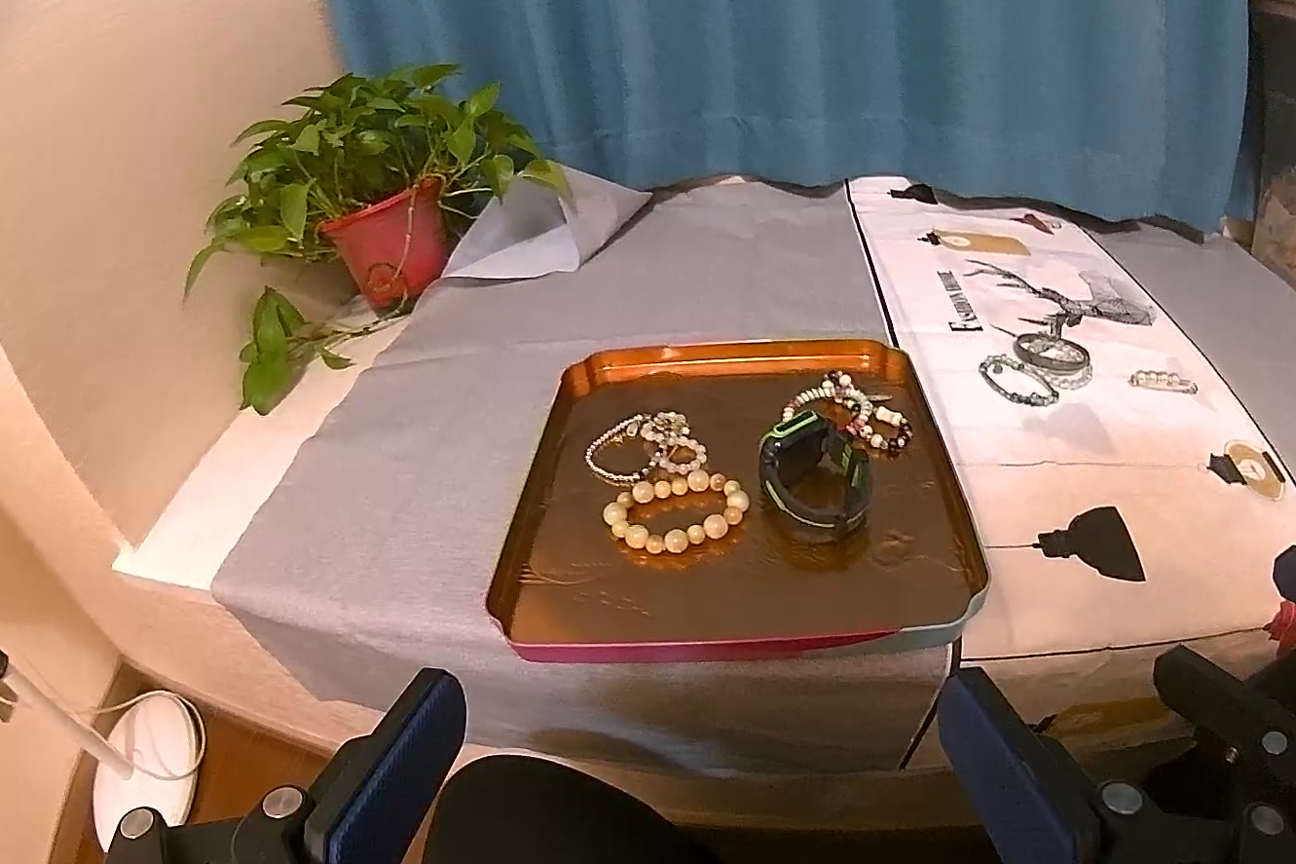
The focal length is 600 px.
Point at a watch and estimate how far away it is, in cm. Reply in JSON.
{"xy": [804, 440], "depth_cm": 32.7}
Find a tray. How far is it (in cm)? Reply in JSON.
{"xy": [572, 594], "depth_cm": 31.4}
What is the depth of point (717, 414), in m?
0.407
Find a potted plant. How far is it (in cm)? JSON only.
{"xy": [383, 171], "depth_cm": 52.9}
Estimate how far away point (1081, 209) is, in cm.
60.8
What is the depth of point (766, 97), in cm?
64.3
